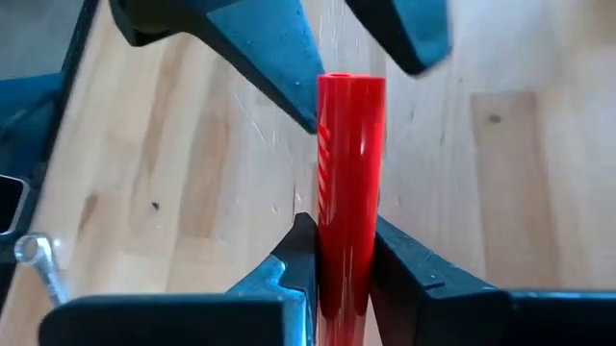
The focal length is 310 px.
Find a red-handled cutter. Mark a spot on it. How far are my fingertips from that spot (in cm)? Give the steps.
Where the fingertips would meet: pixel (344, 226), depth ~ 10.9 cm
Red-handled cutter: pixel (350, 183), depth ~ 7.6 cm
Ahead = object depth - fingertip depth = 7.6 - 10.9 = -3.3 cm
Right of the fingertips ~ -0.2 cm
Down from the fingertips ~ -1.6 cm
Straight-line distance = sqrt(ahead**2 + right**2 + down**2) = sqrt((-3.3)**2 + (-0.2)**2 + (-1.6)**2) = 3.7 cm
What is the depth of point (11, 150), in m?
0.241
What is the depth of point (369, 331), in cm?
14.9
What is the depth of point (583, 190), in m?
0.139
